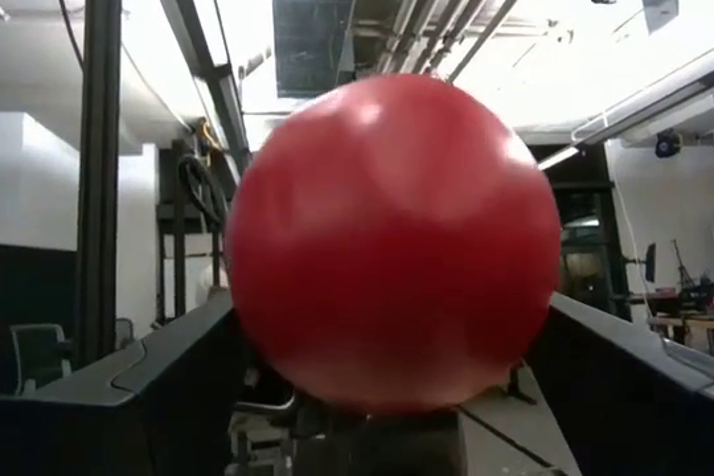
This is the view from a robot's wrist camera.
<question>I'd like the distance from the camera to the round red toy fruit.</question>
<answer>7.1 cm.</answer>
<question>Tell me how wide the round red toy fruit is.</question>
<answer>6.2 cm.</answer>
